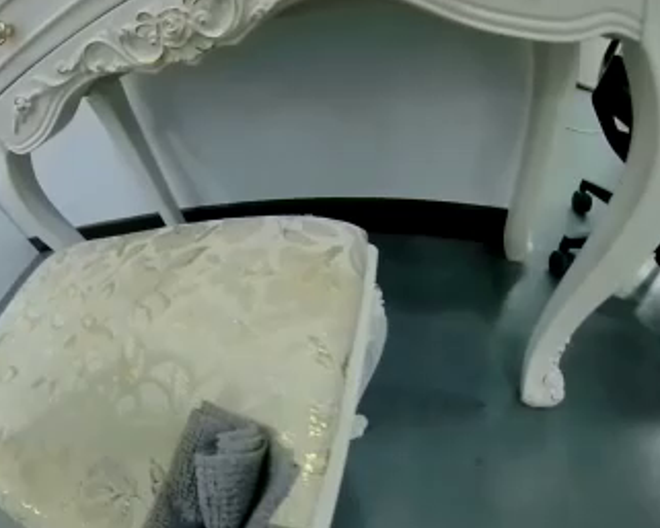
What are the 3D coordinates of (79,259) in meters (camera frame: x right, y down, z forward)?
(-0.219, -0.019, 0.228)

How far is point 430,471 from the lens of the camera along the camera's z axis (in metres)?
0.450

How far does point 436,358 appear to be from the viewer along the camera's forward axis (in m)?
0.611

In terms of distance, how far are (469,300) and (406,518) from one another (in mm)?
477

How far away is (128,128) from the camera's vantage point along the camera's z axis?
2.327 ft

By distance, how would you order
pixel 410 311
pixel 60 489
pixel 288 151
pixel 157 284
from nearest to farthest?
1. pixel 60 489
2. pixel 157 284
3. pixel 410 311
4. pixel 288 151

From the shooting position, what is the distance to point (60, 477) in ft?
0.299

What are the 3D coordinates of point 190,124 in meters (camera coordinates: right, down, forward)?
(-0.338, -0.385, 0.777)

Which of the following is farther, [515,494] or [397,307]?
[397,307]

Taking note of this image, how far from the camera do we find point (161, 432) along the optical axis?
0.364ft

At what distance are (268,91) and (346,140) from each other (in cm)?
20.6

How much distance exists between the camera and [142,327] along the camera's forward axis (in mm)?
154

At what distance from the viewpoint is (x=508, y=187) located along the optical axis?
75.8 cm

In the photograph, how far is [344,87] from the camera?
690mm

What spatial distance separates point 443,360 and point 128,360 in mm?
592

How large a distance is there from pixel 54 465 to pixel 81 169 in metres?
1.144

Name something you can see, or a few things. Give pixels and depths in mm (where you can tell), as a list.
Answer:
- cushioned seat (132,356): 140 mm
- grey cloth (229,467)
